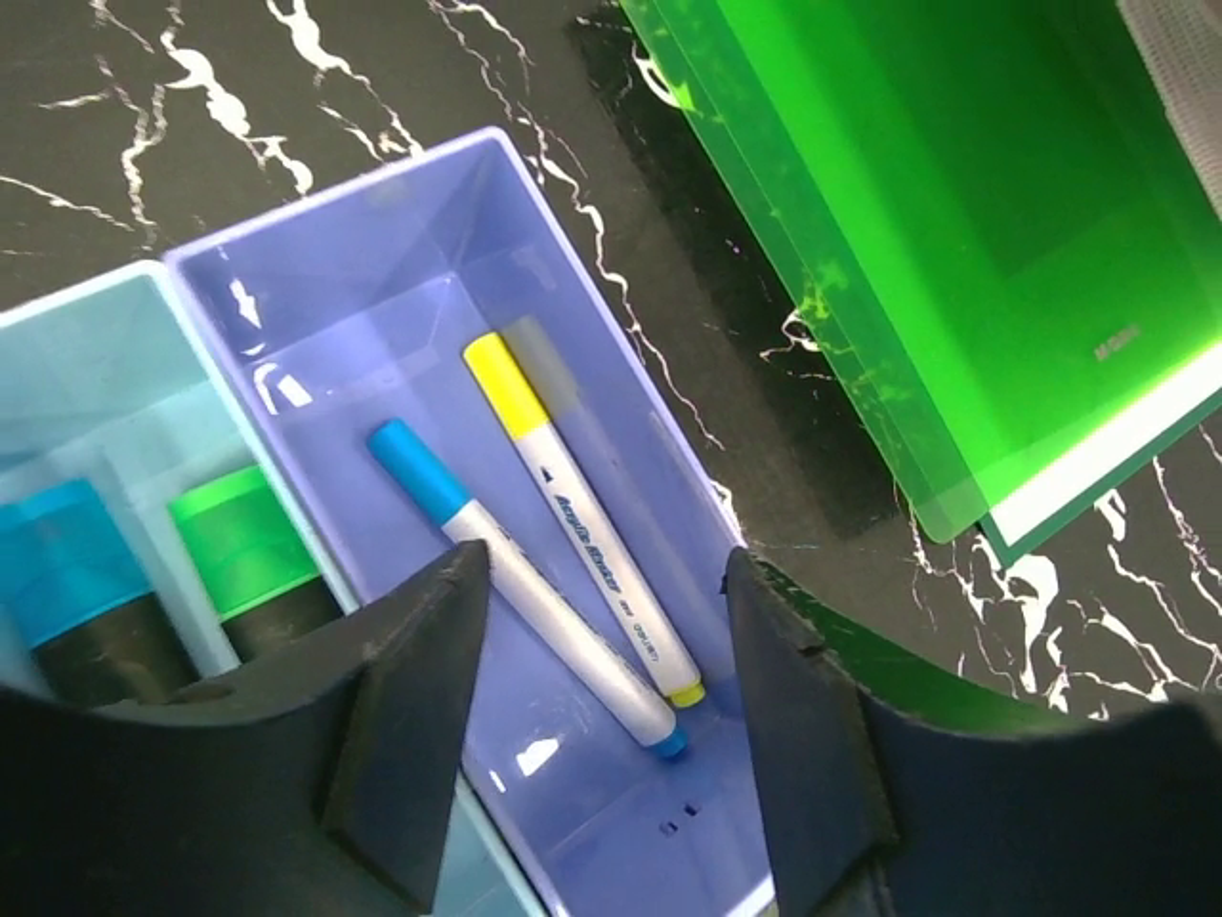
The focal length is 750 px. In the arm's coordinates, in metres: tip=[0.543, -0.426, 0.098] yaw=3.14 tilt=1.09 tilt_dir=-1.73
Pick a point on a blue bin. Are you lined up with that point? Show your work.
Blue bin: pixel (337, 306)
Going straight down, the gripper lands at: (536, 576)
Offset right in the picture: about -0.059 m
Offset up in the picture: about 0.071 m
Picture right, in the arm's axes = (cos(yaw), sin(yaw)) = (cos(3.14), sin(3.14)) = (-1.000, 0.002)
Picture up, in the arm's axes = (-sin(yaw), cos(yaw)) = (-0.002, -1.000)
Move = offset right * picture right + offset up * picture up = -0.059 * (-1.000, 0.002) + 0.071 * (-0.002, -1.000) = (0.059, -0.071) m
Goal = tip + move = (0.543, -0.426) + (0.059, -0.071) = (0.602, -0.497) m
Length of the move = sqrt(0.059^2 + (-0.071)^2) = 0.092 m
Lined up (within 0.02 m)? 0.092 >= 0.02, so no
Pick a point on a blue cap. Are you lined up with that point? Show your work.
Blue cap: pixel (69, 568)
Going straight down, the gripper lands at: (536, 576)
Offset right in the picture: about -0.111 m
Offset up in the picture: about -0.002 m
Picture right, in the arm's axes = (cos(yaw), sin(yaw)) = (cos(3.14), sin(3.14)) = (-1.000, 0.002)
Picture up, in the arm's axes = (-sin(yaw), cos(yaw)) = (-0.002, -1.000)
Move = offset right * picture right + offset up * picture up = -0.111 * (-1.000, 0.002) + (-0.002) * (-0.002, -1.000) = (0.111, 0.002) m
Goal = tip + move = (0.543, -0.426) + (0.111, 0.002) = (0.654, -0.424) m
Length of the move = sqrt(0.111^2 + 0.002^2) = 0.111 m
Lined up (within 0.02 m)? 0.111 >= 0.02, so no
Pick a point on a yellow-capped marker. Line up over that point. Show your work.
Yellow-capped marker: pixel (510, 396)
Going straight down, the gripper lands at: (536, 576)
Offset right in the picture: about -0.010 m
Offset up in the picture: about 0.051 m
Picture right, in the arm's axes = (cos(yaw), sin(yaw)) = (cos(3.14), sin(3.14)) = (-1.000, 0.002)
Picture up, in the arm's axes = (-sin(yaw), cos(yaw)) = (-0.002, -1.000)
Move = offset right * picture right + offset up * picture up = -0.010 * (-1.000, 0.002) + 0.051 * (-0.002, -1.000) = (0.010, -0.051) m
Goal = tip + move = (0.543, -0.426) + (0.010, -0.051) = (0.553, -0.477) m
Length of the move = sqrt(0.010^2 + (-0.051)^2) = 0.052 m
Lined up already (within 0.02 m)? 0.052 >= 0.02, so no
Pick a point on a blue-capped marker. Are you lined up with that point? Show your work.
Blue-capped marker: pixel (396, 447)
Going straight down, the gripper lands at: (536, 576)
Offset right in the picture: about -0.041 m
Offset up in the picture: about 0.033 m
Picture right, in the arm's axes = (cos(yaw), sin(yaw)) = (cos(3.14), sin(3.14)) = (-1.000, 0.002)
Picture up, in the arm's axes = (-sin(yaw), cos(yaw)) = (-0.002, -1.000)
Move = offset right * picture right + offset up * picture up = -0.041 * (-1.000, 0.002) + 0.033 * (-0.002, -1.000) = (0.041, -0.033) m
Goal = tip + move = (0.543, -0.426) + (0.041, -0.033) = (0.584, -0.459) m
Length of the move = sqrt(0.041^2 + (-0.033)^2) = 0.053 m
Lined up (within 0.02 m)? 0.053 >= 0.02, so no
